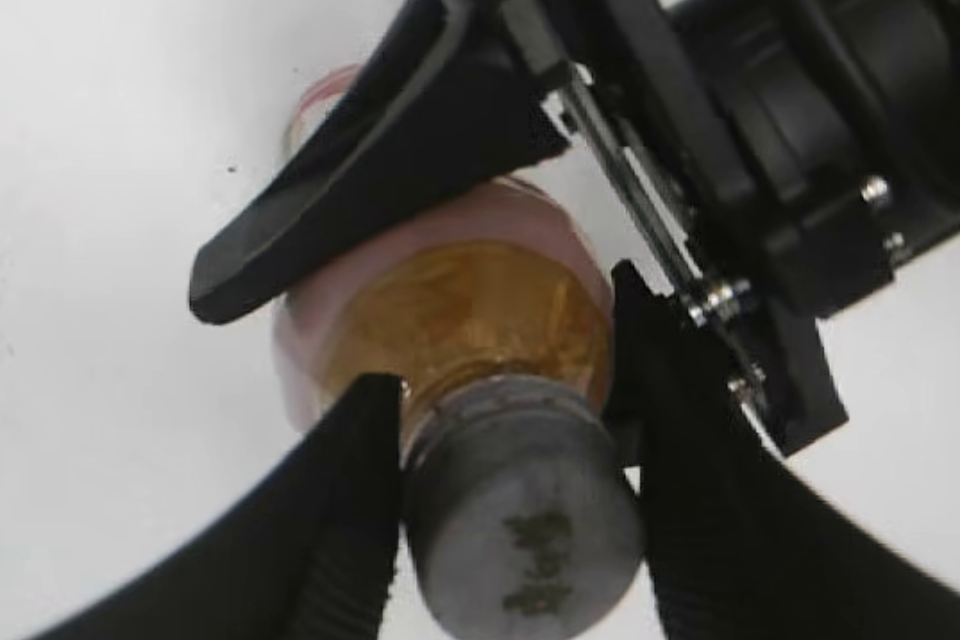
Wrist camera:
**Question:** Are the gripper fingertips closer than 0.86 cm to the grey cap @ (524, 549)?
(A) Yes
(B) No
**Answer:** B

